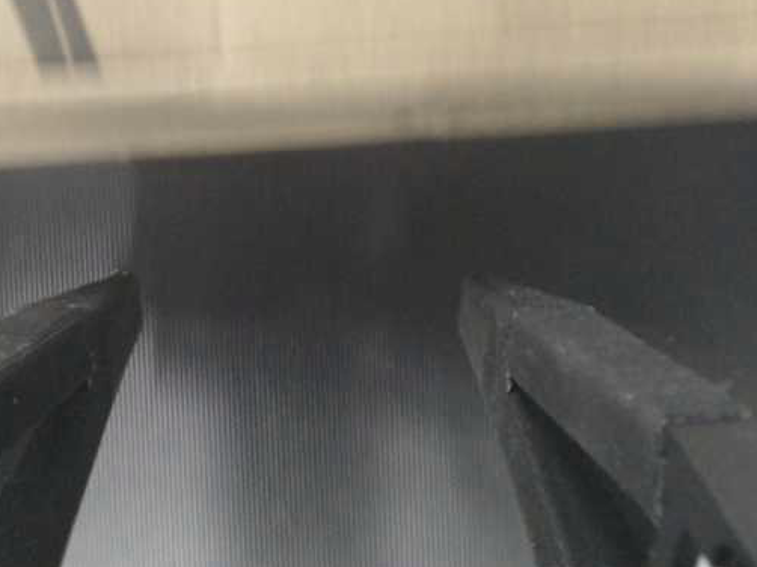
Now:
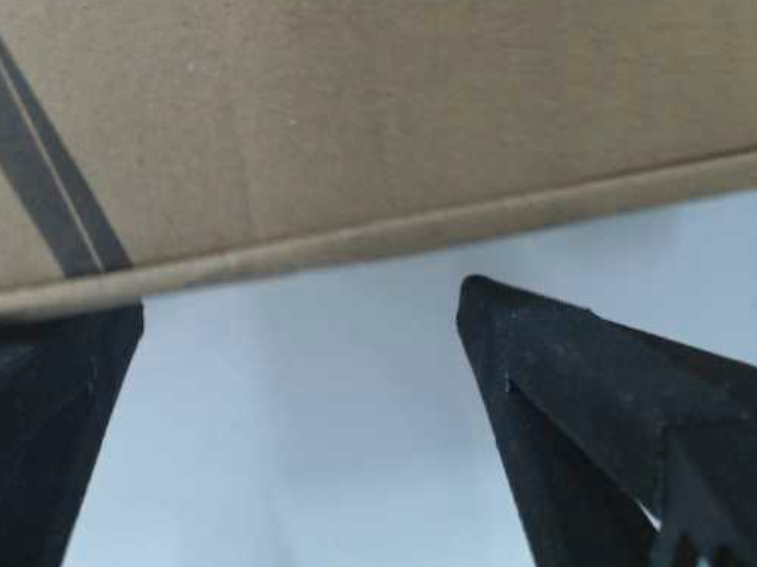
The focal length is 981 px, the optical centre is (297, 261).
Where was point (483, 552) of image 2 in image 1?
out of view
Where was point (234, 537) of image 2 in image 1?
out of view
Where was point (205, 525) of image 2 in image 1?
out of view
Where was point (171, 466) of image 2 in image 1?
out of view
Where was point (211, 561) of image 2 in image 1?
out of view
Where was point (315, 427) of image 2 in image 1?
out of view
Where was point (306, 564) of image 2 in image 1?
out of view
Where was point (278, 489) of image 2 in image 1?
out of view
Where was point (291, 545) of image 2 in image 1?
out of view
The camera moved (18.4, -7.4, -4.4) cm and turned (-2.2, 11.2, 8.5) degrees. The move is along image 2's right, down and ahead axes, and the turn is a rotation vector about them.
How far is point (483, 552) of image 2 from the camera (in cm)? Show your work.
Same point in image 1: out of view, so can't triangulate
Estimated depth ≈ 28.1 cm
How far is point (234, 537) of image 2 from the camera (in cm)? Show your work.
Same point in image 1: out of view, so can't triangulate
Estimated depth ≈ 27.1 cm
